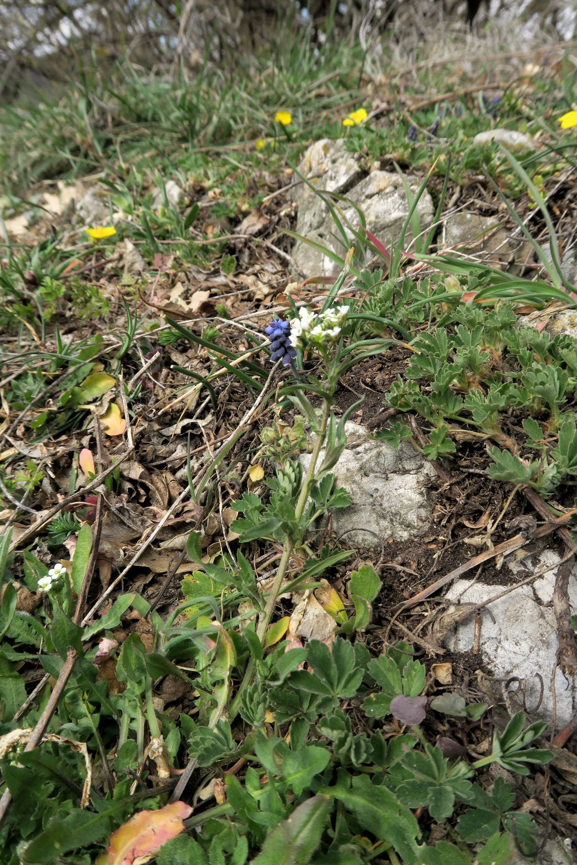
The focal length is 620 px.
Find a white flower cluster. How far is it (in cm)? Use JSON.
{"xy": [318, 326], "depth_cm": 28.9}
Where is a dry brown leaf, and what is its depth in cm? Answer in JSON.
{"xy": [311, 620], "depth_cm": 30.8}
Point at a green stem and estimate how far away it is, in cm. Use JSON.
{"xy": [286, 555], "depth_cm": 29.9}
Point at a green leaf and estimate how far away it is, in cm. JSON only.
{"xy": [81, 556], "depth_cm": 34.8}
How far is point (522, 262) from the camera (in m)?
0.463
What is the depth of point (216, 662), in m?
0.295
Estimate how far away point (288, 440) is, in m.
0.349
